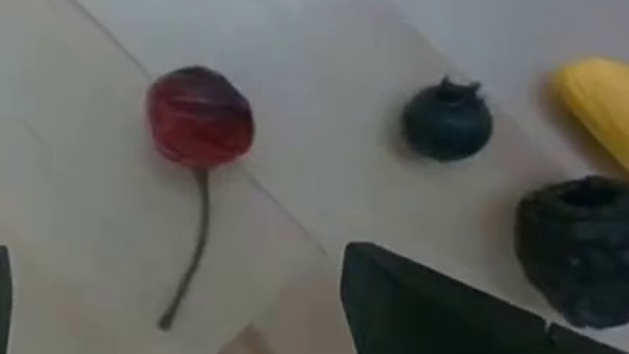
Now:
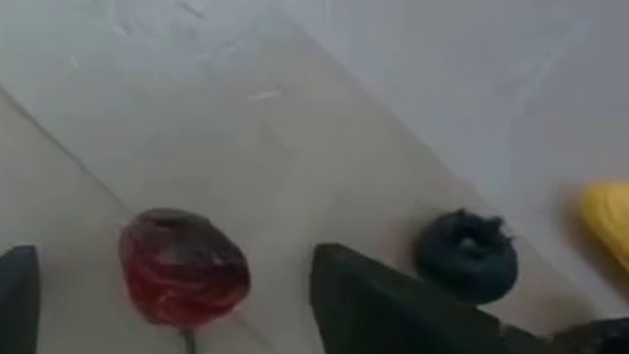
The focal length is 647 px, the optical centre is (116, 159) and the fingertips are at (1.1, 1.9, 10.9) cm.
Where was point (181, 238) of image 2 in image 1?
[199, 84]
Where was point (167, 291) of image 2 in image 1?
[185, 126]
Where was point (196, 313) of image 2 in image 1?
[209, 151]
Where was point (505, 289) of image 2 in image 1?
[479, 145]
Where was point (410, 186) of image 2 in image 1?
[402, 65]
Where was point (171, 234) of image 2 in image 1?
[190, 80]
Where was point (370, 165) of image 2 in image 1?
[368, 46]
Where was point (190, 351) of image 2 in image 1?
[204, 191]
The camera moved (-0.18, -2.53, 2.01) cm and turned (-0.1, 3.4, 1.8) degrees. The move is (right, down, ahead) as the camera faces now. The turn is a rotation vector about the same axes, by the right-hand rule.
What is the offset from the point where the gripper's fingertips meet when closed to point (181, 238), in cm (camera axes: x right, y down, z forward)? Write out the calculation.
In image 1: (199, 84)
Lens distortion: small
With the camera's turn undone = (199, 84) rotated by (0.1, -3.4, -1.8) degrees = (158, 81)
Shift in y = 81 − 238 = -157 px
Pixels from centre = 81 − 159 = -78 px
Depth = (focal length × move down − pixels from centre × move ahead) / shift = (647 × (-2.53) − (-78) × 2.01) / (-157) = (-1636.91 − (-156.78)) / (-157) = -1480.13 / (-157) = 9.4 cm
Right of the camera = (x − centre x) × depth / focal length = (181 − 116) × 9.4 / 647 = 0.9 cm
Down from the camera = (y − centre y) × depth / focal length = (238 − 159) × 9.4 / 647 = 1.1 cm
From the fingertips = (right, down, depth) − fingertips = (0.9, 1.1, 9.4) − (1.1, 1.9, 10.9) = (-0.2, -0.8, -1.5) cm
Between the fingers? maybe
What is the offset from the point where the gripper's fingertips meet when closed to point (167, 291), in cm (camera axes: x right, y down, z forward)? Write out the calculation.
In image 1: (185, 126)
Lens distortion: small
With the camera's turn undone = (185, 126) rotated by (0.1, -3.4, -1.8) degrees = (145, 123)
Shift in y = 123 − 291 = -168 px
Pixels from centre = 123 − 159 = -36 px
Depth = (focal length × move down − pixels from centre × move ahead) / shift = (647 × (-2.53) − (-36) × 2.01) / (-168) = (-1636.91 − (-72.36)) / (-168) = -1564.55 / (-168) = 9.3 cm
Right of the camera = (x − centre x) × depth / focal length = (167 − 116) × 9.3 / 647 = 0.7 cm
Down from the camera = (y − centre y) × depth / focal length = (291 − 159) × 9.3 / 647 = 1.9 cm
From the fingertips = (right, down, depth) − fingertips = (0.7, 1.9, 9.3) − (1.1, 1.9, 10.9) = (-0.4, 0.0, -1.6) cm
Between the fingers? yes
